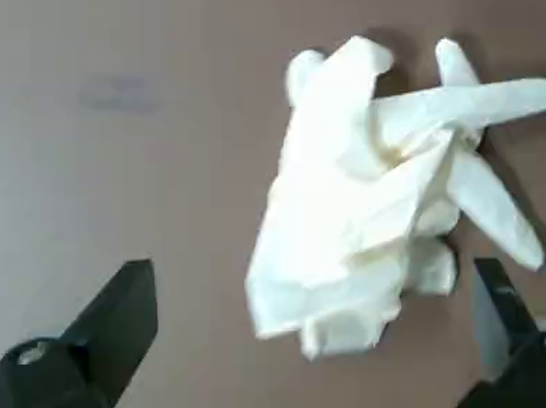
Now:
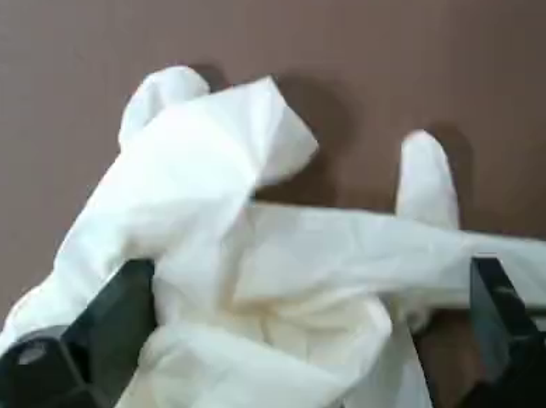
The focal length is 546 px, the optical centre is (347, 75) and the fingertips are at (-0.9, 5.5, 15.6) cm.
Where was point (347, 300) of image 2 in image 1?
[430, 134]
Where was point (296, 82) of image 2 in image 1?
[377, 32]
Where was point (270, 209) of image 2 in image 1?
[382, 100]
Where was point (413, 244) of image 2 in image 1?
[456, 98]
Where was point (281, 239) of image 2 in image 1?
[390, 113]
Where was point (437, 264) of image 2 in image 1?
[472, 102]
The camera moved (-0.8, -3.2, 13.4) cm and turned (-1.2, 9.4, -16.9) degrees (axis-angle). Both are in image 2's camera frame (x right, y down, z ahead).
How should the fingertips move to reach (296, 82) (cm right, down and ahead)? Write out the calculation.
Same point in image 1: (377, 32)
Lens distortion: small
Corrected for the turn = (377, 32) rotated by (1.2, -9.4, 16.9) degrees = (301, 18)
Parallax in y = 18 - 82 = -64 px
Pixels from centre = 18 - 75 = -57 px
Depth = (focal length * move down - pixels from centre * move ahead) / parallax = (546 * (-3.2) - (-57) * 13.4) / (-64) = (-1747.2 - (-763.8)) / (-64) = -983.4 / (-64) = 15.4 cm
Right of the camera = (x - centre x) * depth / focal length = (296 - 347) * 15.4 / 546 = -1.4 cm
Down from the camera = (y - centre y) * depth / focal length = (82 - 75) * 15.4 / 546 = 0.2 cm
Offset = (right, down, depth) - fingertips = (-1.4, 0.2, 15.4) - (-0.9, 5.5, 15.6) = (-0.5, -5.3, -0.2) cm
Would the fingertips close on that exact spot? no
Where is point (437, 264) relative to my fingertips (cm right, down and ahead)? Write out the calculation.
Same point in image 1: (472, 102)
Lens distortion: small
Corrected for the turn = (472, 102) rotated by (1.2, -9.4, 16.9) degrees = (370, 112)
Parallax in y = 112 - 264 = -152 px
Pixels from centre = 112 - 75 = 37 px
Depth = (focal length * move down - pixels from centre * move ahead) / parallax = (546 * (-3.2) - 37 * 13.4) / (-152) = (-1747.2 - 495.8) / (-152) = -2243 / (-152) = 14.8 cm
Right of the camera = (x - centre x) * depth / focal length = (437 - 347) * 14.8 / 546 = 2.4 cm
Down from the camera = (y - centre y) * depth / focal length = (264 - 75) * 14.8 / 546 = 5.1 cm
Offset = (right, down, depth) - fingertips = (2.4, 5.1, 14.8) - (-0.9, 5.5, 15.6) = (3.3, -0.4, -0.8) cm
Would the fingertips close on that exact spot? maybe
